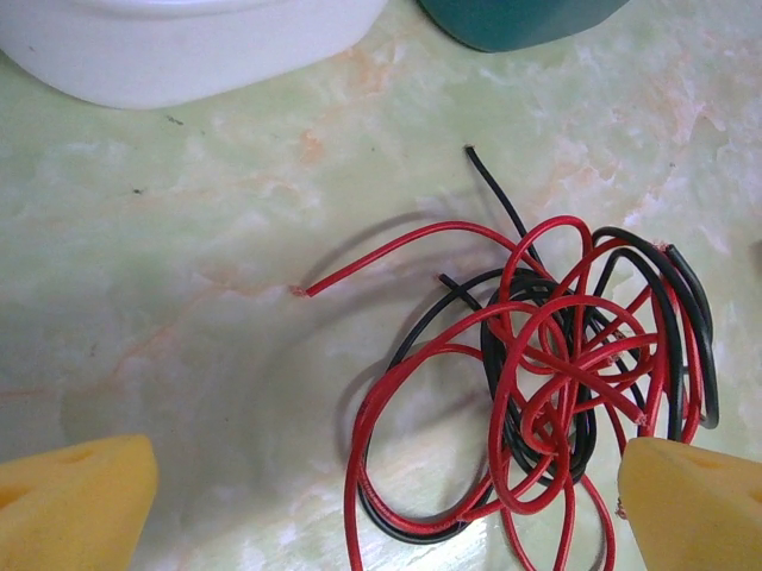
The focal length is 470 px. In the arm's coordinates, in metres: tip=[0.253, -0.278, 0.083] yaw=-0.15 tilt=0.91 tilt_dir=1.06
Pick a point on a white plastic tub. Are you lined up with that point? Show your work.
White plastic tub: at (127, 54)
Spot straight below the gripper: (301, 432)
Error right in the image ≈ -0.065 m
Error up in the image ≈ 0.092 m
Image right, in the arm's axes = (cos(yaw), sin(yaw)) = (cos(-0.15), sin(-0.15)) = (0.989, -0.149)
Image up, in the arm's axes = (-sin(yaw), cos(yaw)) = (0.149, 0.989)
Move = error right × image right + error up × image up = -0.065 × (0.989, -0.149) + 0.092 × (0.149, 0.989) = (-0.051, 0.101) m
Goal = tip + move = (0.253, -0.278) + (-0.051, 0.101) = (0.202, -0.177) m
Length of the move = √((-0.051)² + 0.101²) = 0.113 m
Lined up (within 0.02 m)? 0.113 ≥ 0.02, so no
